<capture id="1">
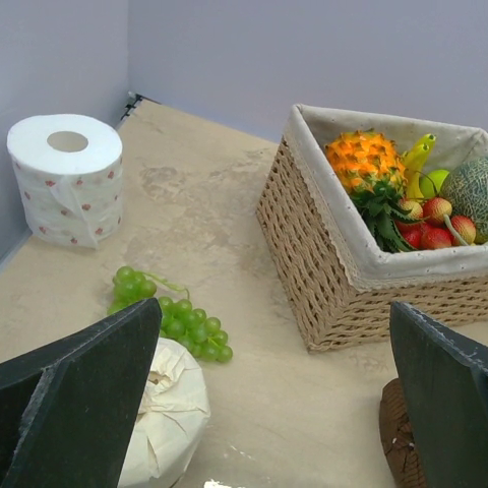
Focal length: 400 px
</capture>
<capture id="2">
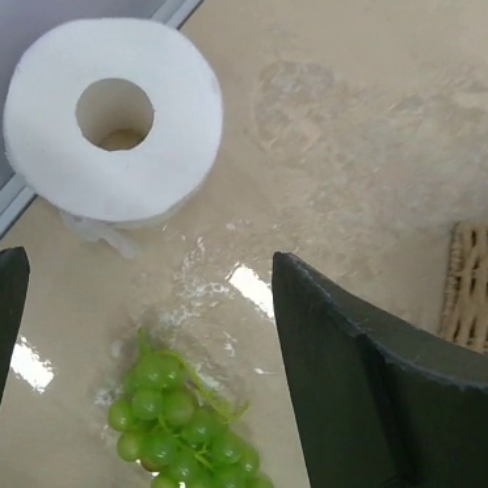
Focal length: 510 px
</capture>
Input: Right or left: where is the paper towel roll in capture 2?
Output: left
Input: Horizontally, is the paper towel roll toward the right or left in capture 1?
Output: left
